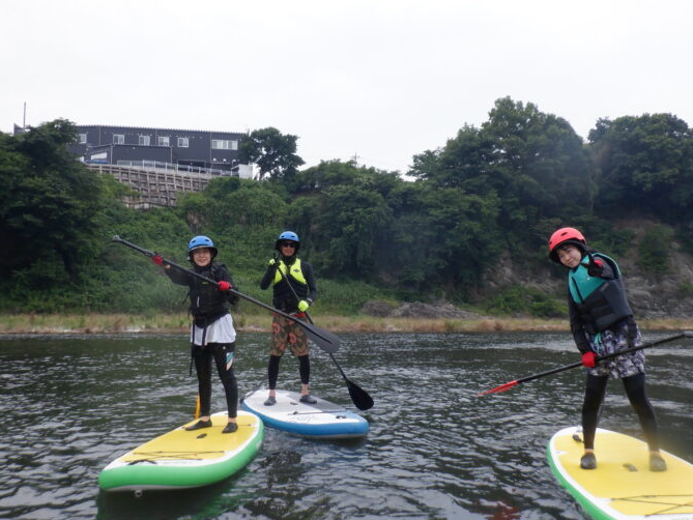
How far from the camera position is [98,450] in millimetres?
6672

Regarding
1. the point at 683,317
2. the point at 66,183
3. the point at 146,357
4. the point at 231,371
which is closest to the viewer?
the point at 231,371

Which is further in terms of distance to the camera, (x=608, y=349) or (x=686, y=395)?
(x=686, y=395)

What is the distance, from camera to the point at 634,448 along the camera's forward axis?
19.4ft

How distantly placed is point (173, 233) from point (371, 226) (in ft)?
56.8

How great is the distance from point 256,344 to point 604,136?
5503 centimetres

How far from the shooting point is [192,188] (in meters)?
52.7

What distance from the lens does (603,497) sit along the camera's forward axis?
4569 mm

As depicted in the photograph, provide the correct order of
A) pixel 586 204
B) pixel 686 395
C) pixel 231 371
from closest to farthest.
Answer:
pixel 231 371
pixel 686 395
pixel 586 204

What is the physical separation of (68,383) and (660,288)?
179ft

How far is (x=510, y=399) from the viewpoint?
10.6 m

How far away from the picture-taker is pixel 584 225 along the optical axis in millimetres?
55638

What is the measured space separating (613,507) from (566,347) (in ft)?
61.5

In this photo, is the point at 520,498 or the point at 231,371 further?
the point at 231,371

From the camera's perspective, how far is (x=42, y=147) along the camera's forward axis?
110 feet

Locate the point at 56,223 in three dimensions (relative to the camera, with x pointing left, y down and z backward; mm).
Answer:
(18774, -2363, -32676)

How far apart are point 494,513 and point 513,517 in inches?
7.0

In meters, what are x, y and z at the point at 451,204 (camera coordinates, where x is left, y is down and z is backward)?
(-9.77, -5.16, -47.32)

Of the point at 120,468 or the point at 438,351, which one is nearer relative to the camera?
the point at 120,468

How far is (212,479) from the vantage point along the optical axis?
5.20 metres

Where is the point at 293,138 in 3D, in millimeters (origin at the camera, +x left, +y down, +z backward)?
(6231, -14297, -59849)

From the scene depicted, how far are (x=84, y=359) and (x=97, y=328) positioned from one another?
1033cm

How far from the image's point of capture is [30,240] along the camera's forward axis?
109ft
